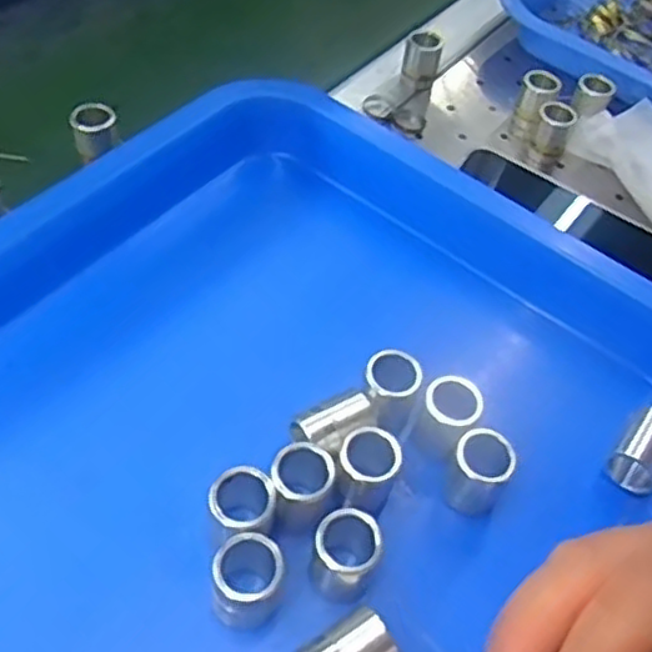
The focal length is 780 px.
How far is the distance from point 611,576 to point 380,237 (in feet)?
0.82

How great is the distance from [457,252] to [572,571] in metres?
0.23

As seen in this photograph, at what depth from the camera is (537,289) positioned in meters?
0.38

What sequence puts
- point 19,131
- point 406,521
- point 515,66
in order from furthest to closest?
point 515,66
point 19,131
point 406,521

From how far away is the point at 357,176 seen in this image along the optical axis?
16.27 inches

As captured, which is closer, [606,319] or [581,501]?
[581,501]

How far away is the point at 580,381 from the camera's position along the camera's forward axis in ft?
1.20

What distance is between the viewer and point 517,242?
37.9cm

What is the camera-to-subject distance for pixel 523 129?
1.627 ft

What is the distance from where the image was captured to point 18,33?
0.52m

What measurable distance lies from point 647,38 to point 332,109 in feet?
0.97

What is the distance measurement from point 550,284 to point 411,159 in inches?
3.71

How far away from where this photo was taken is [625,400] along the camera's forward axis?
1.176 feet

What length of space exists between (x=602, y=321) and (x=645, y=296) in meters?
0.02

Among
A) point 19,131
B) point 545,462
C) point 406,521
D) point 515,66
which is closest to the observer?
point 406,521

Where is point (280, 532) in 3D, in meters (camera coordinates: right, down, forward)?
(-0.017, 0.078, 0.299)

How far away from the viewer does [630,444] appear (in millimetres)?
330

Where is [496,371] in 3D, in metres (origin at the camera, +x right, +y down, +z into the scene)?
(0.079, 0.021, 0.360)

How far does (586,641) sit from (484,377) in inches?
7.20

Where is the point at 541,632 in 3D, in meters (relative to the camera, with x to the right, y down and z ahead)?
(0.052, 0.074, 0.190)

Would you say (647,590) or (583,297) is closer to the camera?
(647,590)

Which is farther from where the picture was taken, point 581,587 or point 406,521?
point 406,521

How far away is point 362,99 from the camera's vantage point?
497mm
